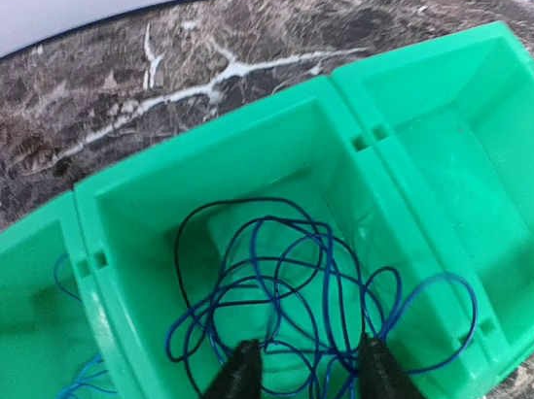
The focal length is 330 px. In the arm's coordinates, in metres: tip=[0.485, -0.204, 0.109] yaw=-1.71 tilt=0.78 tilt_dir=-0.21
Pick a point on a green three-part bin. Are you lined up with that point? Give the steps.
Green three-part bin: at (438, 150)
Where the gripper would land if lowered straight down: (299, 328)
Error right in the image ≈ 0.096 m
Error up in the image ≈ 0.110 m
Image right, in the arm's axes = (cos(yaw), sin(yaw)) = (cos(-1.71), sin(-1.71)) = (-0.139, -0.990)
Image up, in the arm's axes = (-sin(yaw), cos(yaw)) = (0.990, -0.139)
Move = error right · image right + error up · image up = 0.096 · (-0.139, -0.990) + 0.110 · (0.990, -0.139) = (0.096, -0.110) m
Goal = tip + move = (0.485, -0.204) + (0.096, -0.110) = (0.581, -0.314) m
Length of the move = √(0.096² + (-0.110)²) = 0.146 m
Lined up (within 0.02 m)? 0.146 ≥ 0.02, so no
